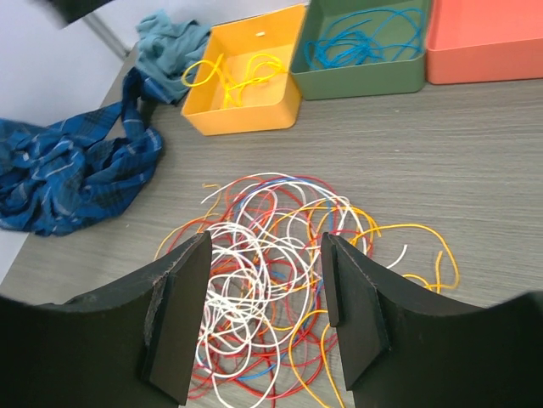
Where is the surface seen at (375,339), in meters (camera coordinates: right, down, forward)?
(0.025, 0.033, 0.081)

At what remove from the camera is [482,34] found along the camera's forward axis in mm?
443

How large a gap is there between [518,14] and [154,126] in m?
0.604

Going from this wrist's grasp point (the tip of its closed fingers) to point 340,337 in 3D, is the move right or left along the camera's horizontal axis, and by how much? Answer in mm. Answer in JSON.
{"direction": "right", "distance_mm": 28}

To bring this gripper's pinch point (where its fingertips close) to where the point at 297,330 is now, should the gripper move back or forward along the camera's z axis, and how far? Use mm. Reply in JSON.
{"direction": "forward", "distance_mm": 217}

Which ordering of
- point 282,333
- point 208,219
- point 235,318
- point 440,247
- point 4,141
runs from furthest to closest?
1. point 4,141
2. point 208,219
3. point 235,318
4. point 282,333
5. point 440,247

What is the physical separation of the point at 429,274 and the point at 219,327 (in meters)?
0.248

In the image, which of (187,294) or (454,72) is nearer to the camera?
(187,294)

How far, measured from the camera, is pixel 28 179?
621mm

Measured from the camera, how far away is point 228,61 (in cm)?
64.1

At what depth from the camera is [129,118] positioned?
2.018ft

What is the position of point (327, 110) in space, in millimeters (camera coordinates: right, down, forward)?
(81, -139, 495)

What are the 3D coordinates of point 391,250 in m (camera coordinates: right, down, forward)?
(0.132, 0.052, 0.370)

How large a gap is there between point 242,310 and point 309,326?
3.29 inches

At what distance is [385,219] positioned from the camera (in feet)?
1.271

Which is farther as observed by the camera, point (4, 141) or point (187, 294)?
point (4, 141)

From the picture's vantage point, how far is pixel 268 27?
1.883 feet

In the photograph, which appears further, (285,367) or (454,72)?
(454,72)

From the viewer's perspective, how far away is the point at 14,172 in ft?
1.999

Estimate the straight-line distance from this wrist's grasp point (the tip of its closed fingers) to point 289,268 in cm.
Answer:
26.4

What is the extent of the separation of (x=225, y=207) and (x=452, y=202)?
296 millimetres

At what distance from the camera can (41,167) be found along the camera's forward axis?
1.919 ft

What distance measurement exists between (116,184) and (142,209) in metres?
0.060

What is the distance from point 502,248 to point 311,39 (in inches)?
16.25

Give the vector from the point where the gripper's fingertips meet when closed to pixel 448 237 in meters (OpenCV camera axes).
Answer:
(0.190, 0.018, 0.202)

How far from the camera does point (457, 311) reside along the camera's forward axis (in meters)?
0.064

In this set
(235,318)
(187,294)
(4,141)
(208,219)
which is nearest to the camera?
(187,294)
